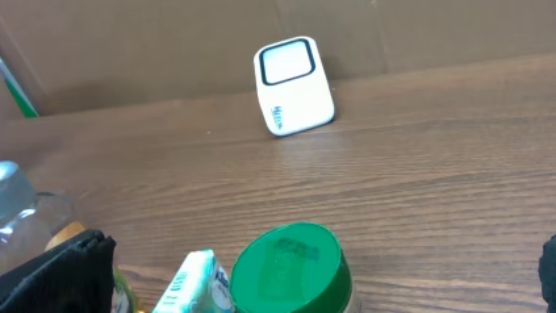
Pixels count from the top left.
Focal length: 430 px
the green screw lid at column 291, row 275 position wrt fingertips (cm; use signs: + is left and up and forward): (2.6, -11.2, 9.8)
